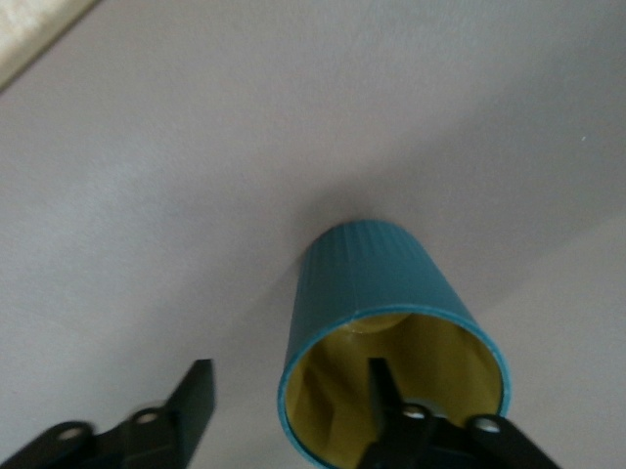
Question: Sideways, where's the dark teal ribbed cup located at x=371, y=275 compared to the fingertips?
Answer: From here, 3.2 cm to the right.

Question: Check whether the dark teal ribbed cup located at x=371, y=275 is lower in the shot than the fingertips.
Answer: No.

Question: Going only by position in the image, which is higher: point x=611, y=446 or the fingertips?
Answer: In the image, the fingertips appear higher than point x=611, y=446.

